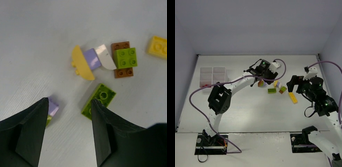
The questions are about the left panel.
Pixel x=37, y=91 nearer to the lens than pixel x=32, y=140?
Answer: no
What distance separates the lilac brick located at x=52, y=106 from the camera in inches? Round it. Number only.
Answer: 8
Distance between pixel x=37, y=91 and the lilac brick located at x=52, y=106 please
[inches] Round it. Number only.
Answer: 2
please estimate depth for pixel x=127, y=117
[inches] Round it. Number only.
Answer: 10
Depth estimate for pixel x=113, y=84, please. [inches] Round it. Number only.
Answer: 10
